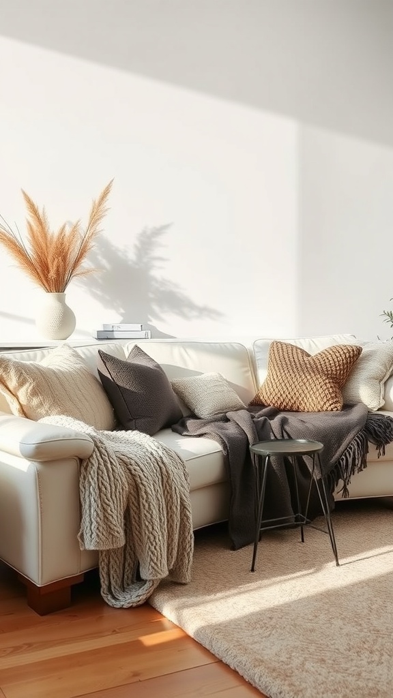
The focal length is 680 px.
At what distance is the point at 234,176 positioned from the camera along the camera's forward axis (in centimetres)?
435

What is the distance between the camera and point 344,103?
4.73m

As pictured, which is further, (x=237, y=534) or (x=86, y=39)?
(x=86, y=39)

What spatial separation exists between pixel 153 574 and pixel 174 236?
7.95 feet

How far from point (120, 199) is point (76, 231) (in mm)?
421

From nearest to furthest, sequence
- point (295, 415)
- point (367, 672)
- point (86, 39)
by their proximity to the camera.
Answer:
point (367, 672) → point (295, 415) → point (86, 39)

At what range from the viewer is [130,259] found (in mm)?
4059

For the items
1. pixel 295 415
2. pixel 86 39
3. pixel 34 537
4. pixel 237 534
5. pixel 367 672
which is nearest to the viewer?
pixel 367 672

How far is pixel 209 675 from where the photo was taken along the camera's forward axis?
1.78 meters

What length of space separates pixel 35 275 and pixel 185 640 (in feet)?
7.22

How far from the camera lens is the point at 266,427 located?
3.01 metres

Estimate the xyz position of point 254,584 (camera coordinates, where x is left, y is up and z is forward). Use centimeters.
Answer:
(-20, -82, 235)

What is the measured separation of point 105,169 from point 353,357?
1805mm

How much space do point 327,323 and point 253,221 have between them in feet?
2.89

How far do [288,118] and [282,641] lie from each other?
3.56 meters

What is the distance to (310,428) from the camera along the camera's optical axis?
3000 millimetres

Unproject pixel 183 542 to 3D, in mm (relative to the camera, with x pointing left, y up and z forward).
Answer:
(47, -687, 2393)

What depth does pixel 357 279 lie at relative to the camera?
15.7ft

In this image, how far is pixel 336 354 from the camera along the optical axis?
11.5 ft

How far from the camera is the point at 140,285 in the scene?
4.09 m

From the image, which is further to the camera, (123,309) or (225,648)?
(123,309)

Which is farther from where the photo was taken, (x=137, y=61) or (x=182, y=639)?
(x=137, y=61)

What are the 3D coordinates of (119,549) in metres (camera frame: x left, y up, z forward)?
(0.26, -0.68, 2.28)
